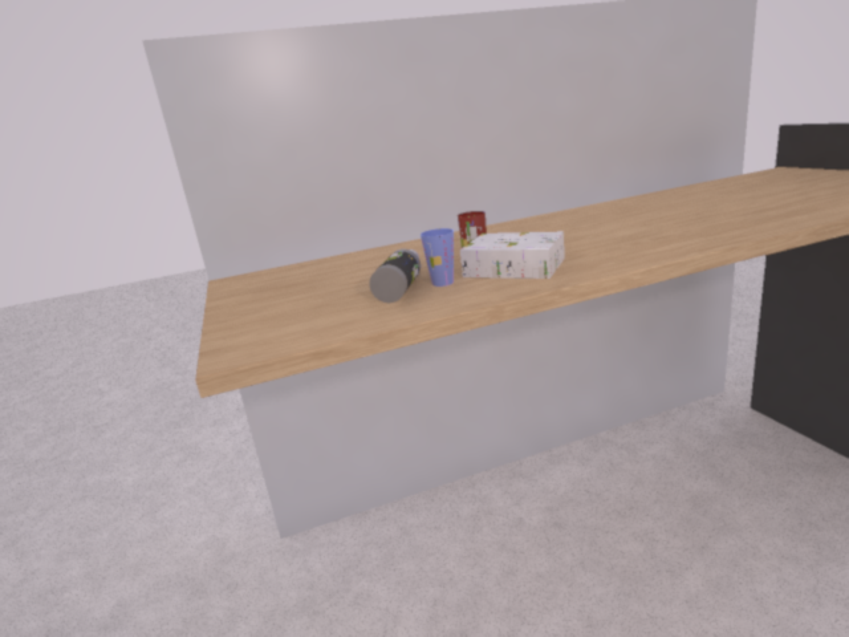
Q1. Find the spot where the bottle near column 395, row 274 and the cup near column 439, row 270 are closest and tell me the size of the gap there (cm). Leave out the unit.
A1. 2

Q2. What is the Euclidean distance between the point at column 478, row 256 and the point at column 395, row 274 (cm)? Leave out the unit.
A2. 16

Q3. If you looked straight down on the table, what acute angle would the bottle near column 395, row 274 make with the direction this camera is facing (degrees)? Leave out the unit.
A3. 15

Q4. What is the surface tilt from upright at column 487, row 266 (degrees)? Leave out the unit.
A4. 0

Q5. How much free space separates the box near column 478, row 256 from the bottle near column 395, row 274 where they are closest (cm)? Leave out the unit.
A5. 7

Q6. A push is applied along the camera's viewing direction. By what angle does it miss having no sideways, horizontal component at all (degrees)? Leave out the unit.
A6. 69

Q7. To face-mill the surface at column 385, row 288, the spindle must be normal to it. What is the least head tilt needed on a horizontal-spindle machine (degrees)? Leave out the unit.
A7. 0

